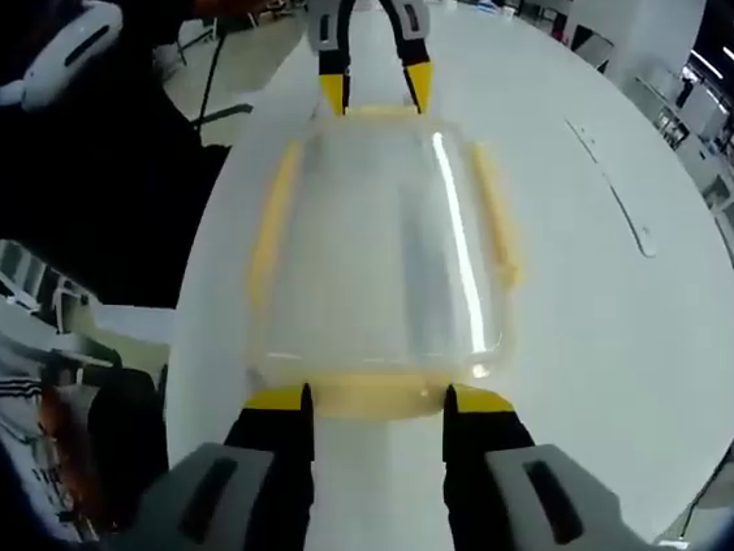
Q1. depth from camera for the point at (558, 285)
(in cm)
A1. 22.3

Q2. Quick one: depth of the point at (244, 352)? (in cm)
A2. 21.1

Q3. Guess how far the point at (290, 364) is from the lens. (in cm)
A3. 20.2

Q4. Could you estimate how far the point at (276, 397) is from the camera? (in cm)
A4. 9.1

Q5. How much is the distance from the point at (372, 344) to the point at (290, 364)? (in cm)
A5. 6.6

